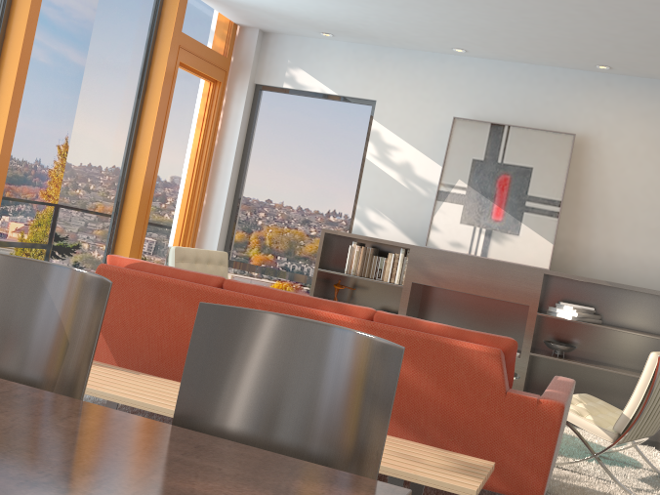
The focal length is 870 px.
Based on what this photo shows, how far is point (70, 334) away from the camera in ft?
6.96

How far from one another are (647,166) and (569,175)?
73 cm

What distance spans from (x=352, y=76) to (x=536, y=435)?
6007mm

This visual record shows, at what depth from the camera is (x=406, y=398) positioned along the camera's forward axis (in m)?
3.84

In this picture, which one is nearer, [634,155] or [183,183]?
[634,155]

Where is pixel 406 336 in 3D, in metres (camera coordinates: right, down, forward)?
(0.34, 0.39, 3.80)

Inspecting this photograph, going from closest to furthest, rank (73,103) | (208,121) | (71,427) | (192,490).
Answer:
(192,490)
(71,427)
(73,103)
(208,121)

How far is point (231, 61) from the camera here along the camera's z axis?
9.41 m

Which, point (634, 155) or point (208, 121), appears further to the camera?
point (208, 121)

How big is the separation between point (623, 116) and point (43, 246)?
5404 millimetres

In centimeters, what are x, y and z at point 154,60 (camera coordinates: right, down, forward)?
(-165, -177, 816)

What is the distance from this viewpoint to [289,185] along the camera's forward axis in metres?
9.31

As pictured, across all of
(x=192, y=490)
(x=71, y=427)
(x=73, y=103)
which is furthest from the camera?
(x=73, y=103)

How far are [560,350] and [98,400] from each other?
4.43 metres

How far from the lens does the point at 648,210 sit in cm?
806

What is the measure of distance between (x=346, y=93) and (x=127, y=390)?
19.3 feet

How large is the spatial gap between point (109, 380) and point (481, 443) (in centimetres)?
163

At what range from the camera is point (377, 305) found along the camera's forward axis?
8.71 metres

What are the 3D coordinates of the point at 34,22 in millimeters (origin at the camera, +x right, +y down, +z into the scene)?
(-2152, -1639, 6342)

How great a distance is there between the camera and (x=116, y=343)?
4.33 meters

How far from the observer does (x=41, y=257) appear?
727 centimetres

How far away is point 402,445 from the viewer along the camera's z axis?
11.8 feet
